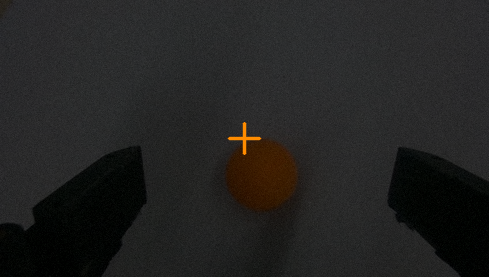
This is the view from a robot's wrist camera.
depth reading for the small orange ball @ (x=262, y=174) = 13 cm
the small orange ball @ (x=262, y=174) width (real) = 4 cm
